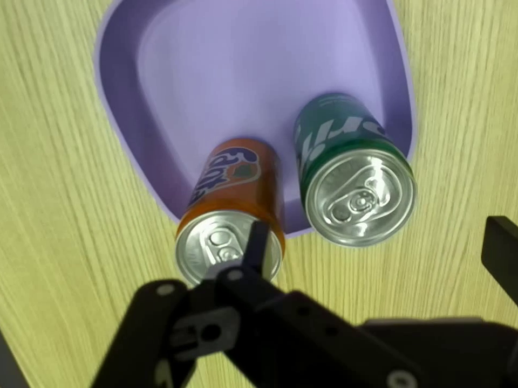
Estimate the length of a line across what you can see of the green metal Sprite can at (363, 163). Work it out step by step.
Actual size ~ 4.9 cm
Opposite edges: (300, 185), (399, 152)
Size in pixels = sqrt((399 - 300)**2 + (185 - 152)**2) = 104 px
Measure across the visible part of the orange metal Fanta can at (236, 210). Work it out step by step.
Actual size ~ 5.1 cm
Opposite edges: (184, 213), (282, 208)
Size in pixels = sqrt((282 - 184)**2 + (213 - 208)**2) = 98 px
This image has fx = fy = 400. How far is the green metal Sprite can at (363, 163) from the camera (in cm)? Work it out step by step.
Distance = focal length * actual size / size in pixels = 400 * 4.9 / 104 = 18.8 cm
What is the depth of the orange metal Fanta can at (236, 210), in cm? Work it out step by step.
Distance = focal length * actual size / size in pixels = 400 * 5.1 / 98 = 20.8 cm
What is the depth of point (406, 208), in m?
0.190
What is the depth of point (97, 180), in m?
0.294
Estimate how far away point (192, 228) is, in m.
0.187
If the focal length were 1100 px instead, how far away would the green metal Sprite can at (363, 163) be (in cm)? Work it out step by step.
Distance = focal length * actual size / size in pixels = 1100 * 4.9 / 104 = 51.8 cm
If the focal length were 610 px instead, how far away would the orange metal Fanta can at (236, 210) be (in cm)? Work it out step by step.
Distance = focal length * actual size / size in pixels = 610 * 5.1 / 98 = 31.7 cm
